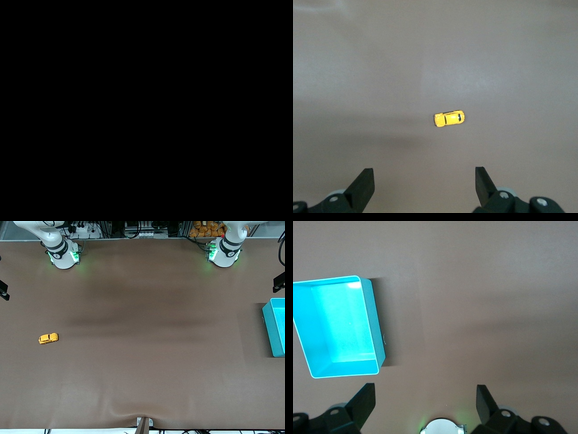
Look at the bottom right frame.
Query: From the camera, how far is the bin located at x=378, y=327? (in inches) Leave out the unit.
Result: 24.3
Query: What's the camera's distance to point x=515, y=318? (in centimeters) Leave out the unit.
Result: 61.3
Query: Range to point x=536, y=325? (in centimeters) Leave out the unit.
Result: 61.7
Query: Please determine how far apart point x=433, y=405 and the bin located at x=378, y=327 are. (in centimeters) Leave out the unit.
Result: 39.4
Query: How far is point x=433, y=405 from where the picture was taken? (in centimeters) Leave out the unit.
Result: 72.1
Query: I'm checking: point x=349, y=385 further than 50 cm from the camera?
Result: yes
